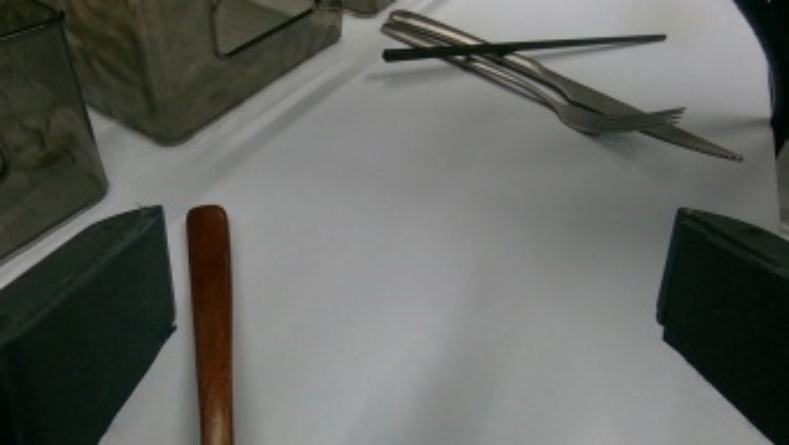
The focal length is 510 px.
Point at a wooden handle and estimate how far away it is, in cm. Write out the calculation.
Location: (212, 332)
Edges: (193, 339), (232, 336)
Size in pixels = sqrt((232 - 193)**2 + (339 - 336)**2) = 39 px
True size ~ 1.3 cm
Depth = focal length * true size / size in pixels = 510 * 1.3 / 39 = 17.0 cm
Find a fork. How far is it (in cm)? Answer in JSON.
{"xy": [587, 119], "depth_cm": 28.3}
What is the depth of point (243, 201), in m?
0.22
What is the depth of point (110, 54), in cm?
21.4
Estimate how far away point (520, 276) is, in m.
0.20
